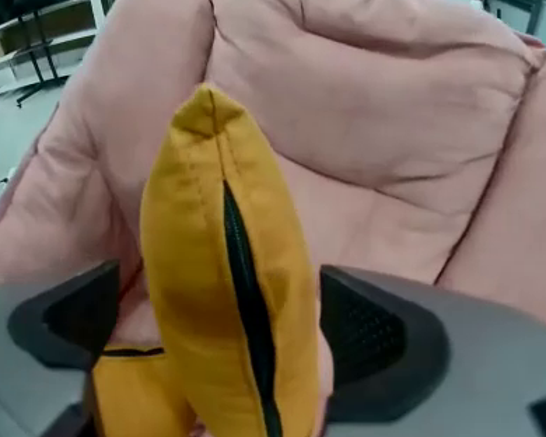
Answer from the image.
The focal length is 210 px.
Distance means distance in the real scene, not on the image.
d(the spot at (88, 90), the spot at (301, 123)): 23.8 cm
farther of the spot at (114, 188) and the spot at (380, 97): the spot at (114, 188)
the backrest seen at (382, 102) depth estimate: 15.8 cm
